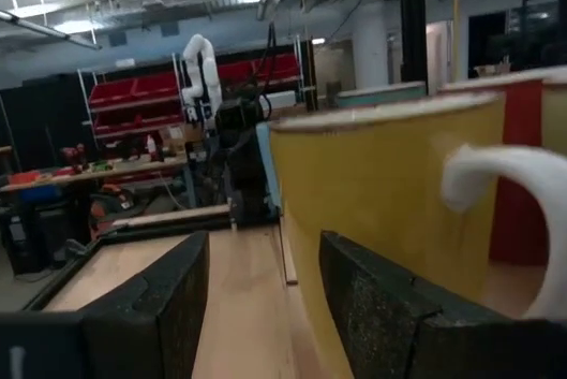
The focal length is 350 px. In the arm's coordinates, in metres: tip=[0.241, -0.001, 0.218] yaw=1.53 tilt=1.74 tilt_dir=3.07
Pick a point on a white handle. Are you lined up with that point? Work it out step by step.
White handle: at (538, 169)
Spot straight below the gripper: below the image
Gap right in the image ≈ 0.072 m
Gap up in the image ≈ -0.015 m, ignoring height (the point only appears above the landing spot because of the viewpoint)
Image right, in the arm's axes = (cos(yaw), sin(yaw)) = (cos(1.53), sin(1.53)) = (0.041, 0.999)
Image up, in the arm's axes = (-sin(yaw), cos(yaw)) = (-0.999, 0.041)
Move = gap right × image right + gap up × image up = 0.072 × (0.041, 0.999) + (-0.015) × (-0.999, 0.041) = (0.018, 0.071) m
Goal = tip + move = (0.241, -0.001) + (0.018, 0.071) = (0.259, 0.070) m
Distance to move = √(0.018² + 0.071²) = 0.073 m
Lined up (within 0.02 m)? 0.073 ≥ 0.02, so no
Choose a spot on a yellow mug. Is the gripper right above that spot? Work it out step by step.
Yellow mug: at (359, 158)
Spot straight below the gripper: below the image
Gap right in the image ≈ 0.033 m
Gap up in the image ≈ 0.009 m
Image right, in the arm's axes = (cos(yaw), sin(yaw)) = (cos(1.53), sin(1.53)) = (0.041, 0.999)
Image up, in the arm's axes = (-sin(yaw), cos(yaw)) = (-0.999, 0.041)
Move = gap right × image right + gap up × image up = 0.033 × (0.041, 0.999) + 0.009 × (-0.999, 0.041) = (-0.008, 0.033) m
Goal = tip + move = (0.241, -0.001) + (-0.008, 0.033) = (0.233, 0.032) m
Distance to move = √((-0.008)² + 0.033²) = 0.034 m
Lined up (within 0.02 m)? 0.034 ≥ 0.02, so no
